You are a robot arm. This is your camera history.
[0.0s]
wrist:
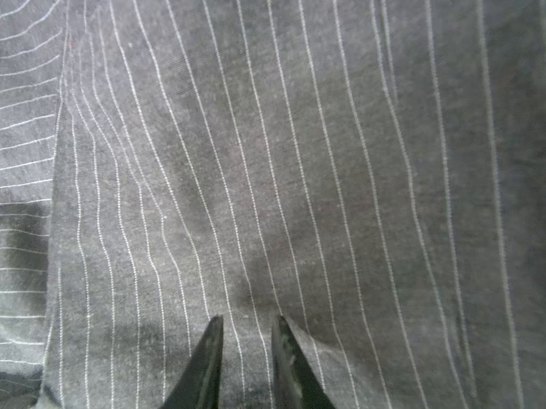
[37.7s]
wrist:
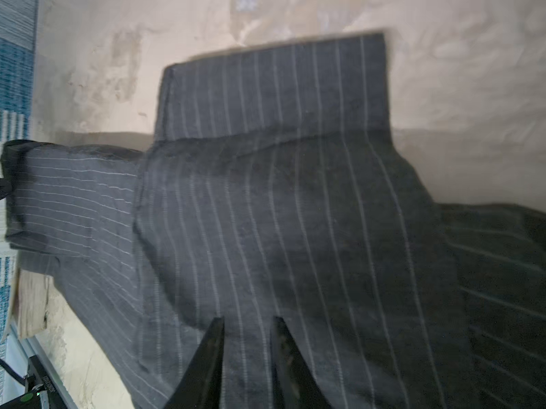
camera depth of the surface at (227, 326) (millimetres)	128
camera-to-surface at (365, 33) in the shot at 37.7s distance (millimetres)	131
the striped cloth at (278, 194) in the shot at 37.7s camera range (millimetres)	114
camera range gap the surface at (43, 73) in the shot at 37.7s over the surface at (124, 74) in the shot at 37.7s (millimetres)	149
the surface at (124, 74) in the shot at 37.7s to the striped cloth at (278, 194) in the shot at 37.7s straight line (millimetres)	266
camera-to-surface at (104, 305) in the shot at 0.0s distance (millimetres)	108
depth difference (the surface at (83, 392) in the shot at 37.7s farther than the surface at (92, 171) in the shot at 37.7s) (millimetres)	79
